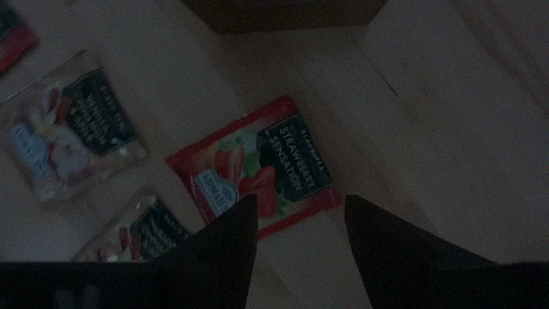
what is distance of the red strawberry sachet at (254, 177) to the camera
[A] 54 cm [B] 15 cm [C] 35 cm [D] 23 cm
B
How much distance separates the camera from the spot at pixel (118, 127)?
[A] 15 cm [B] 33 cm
A
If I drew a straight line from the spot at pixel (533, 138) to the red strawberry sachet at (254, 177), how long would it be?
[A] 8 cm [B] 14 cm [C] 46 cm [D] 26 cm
B
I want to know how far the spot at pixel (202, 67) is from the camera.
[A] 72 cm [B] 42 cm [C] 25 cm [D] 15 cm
D
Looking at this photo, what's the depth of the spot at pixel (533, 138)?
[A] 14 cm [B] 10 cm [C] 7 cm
A
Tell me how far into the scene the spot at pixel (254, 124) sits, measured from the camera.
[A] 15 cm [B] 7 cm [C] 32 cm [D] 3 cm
A
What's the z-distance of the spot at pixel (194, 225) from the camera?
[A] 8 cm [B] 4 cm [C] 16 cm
C
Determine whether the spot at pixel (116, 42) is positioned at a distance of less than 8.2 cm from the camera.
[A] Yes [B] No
B
